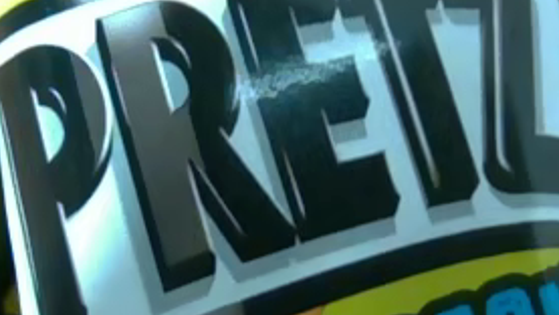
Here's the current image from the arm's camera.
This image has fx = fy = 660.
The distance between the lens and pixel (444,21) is 2.4 inches.
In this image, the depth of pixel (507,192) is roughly 2.3 inches.
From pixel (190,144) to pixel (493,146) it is 1.1 inches.
